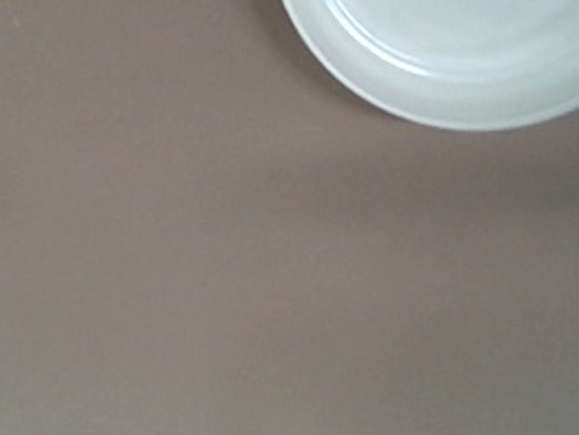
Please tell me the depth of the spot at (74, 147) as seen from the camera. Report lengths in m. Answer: 0.427 m
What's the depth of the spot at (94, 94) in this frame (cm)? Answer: 41.5 cm
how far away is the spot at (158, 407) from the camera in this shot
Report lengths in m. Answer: 0.503 m
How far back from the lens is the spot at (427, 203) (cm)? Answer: 44.9 cm
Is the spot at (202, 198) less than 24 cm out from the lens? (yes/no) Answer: No
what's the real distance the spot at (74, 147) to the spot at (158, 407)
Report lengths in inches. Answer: 6.5 in
